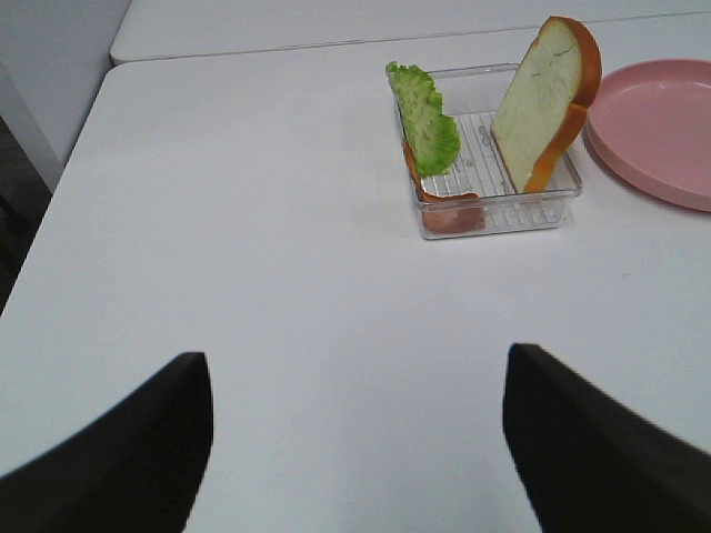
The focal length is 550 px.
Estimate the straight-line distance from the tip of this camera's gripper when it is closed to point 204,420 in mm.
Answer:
32

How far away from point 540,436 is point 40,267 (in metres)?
0.48

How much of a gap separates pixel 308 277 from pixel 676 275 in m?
0.29

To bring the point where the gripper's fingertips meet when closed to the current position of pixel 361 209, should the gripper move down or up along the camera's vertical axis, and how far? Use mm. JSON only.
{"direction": "up", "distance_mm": 62}

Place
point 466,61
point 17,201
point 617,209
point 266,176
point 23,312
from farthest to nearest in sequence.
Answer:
point 17,201 > point 466,61 > point 266,176 > point 617,209 > point 23,312

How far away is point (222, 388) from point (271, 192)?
0.661 ft

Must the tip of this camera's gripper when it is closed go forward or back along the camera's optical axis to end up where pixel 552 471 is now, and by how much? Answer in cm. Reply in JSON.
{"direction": "back", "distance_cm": 2.3}

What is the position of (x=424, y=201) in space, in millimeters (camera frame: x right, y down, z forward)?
(60, -34, 457)

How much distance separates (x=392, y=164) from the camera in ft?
1.78

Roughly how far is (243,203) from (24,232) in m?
1.21

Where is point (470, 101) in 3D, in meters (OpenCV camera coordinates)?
(0.124, -0.150, 0.585)

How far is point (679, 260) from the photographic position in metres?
0.45

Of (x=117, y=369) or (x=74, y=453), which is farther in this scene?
(x=117, y=369)

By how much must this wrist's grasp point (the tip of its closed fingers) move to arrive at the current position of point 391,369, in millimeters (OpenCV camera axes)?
(28, 60, 275)

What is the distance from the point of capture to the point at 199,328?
0.43m

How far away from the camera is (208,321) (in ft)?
1.41

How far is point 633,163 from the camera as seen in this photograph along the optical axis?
20.29 inches

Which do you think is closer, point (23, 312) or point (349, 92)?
point (23, 312)

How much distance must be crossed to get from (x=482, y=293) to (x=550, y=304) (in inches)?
2.02

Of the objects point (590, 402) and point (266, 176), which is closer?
point (590, 402)

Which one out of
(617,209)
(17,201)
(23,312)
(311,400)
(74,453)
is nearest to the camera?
(74,453)

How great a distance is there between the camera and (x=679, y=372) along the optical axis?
15.14 inches

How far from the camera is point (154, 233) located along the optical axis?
1.626ft

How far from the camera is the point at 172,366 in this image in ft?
0.35

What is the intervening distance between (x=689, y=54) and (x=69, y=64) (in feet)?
2.30

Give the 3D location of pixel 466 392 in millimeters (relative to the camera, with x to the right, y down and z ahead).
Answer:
(78, 104, 382)

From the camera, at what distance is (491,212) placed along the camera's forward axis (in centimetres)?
45.7
